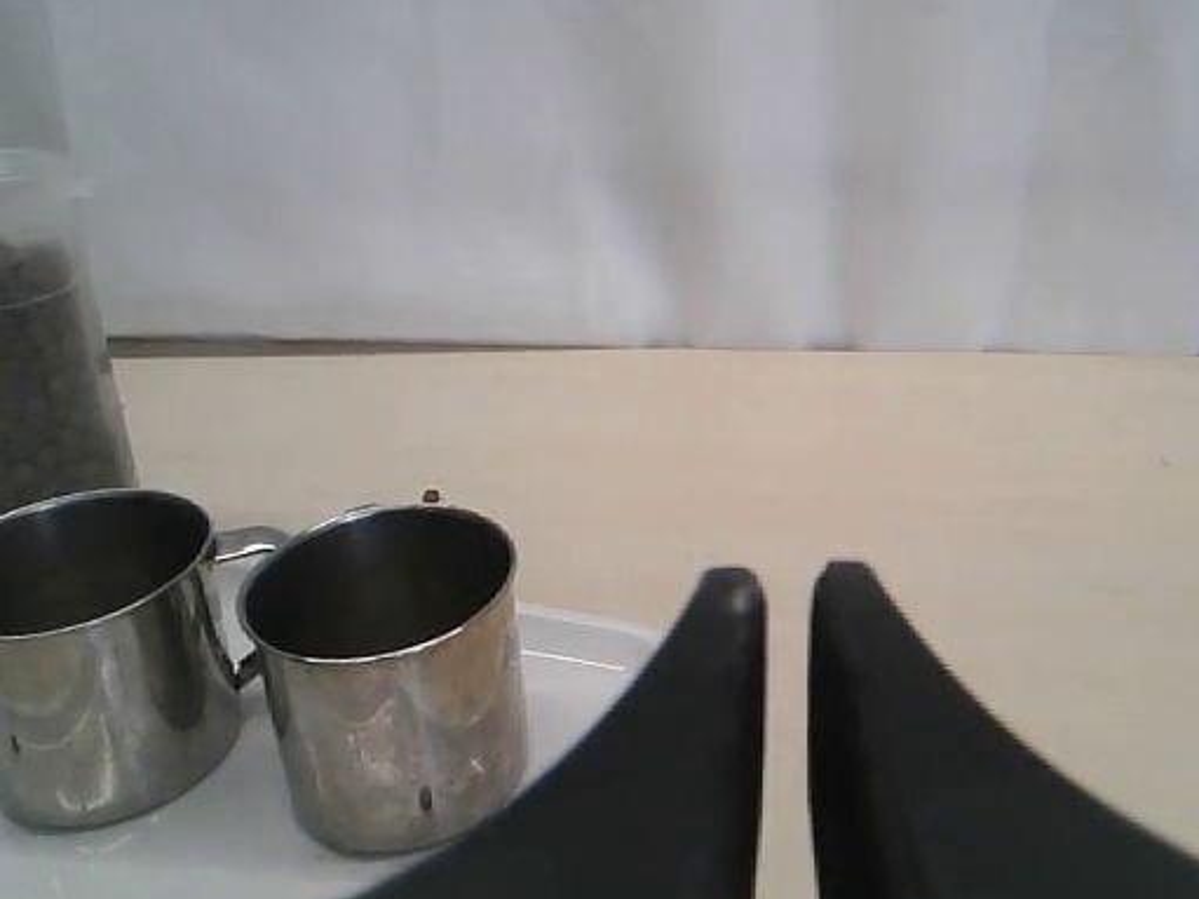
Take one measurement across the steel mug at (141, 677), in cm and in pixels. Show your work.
Physical size ≈ 10.7 cm
Edge pixels: (141, 491), (141, 813)
Size in pixels = 813 - 491 = 322 px
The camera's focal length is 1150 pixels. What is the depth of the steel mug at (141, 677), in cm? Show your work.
Distance from the camera = focal length * physical size / size in pixels = 1150 * 10.7 / 322 = 38.2 cm
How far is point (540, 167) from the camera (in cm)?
68.0
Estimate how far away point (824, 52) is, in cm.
64.2
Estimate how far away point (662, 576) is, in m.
0.502
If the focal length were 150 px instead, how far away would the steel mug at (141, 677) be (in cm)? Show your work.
Distance from the camera = focal length * physical size / size in pixels = 150 * 10.7 / 322 = 5.0 cm
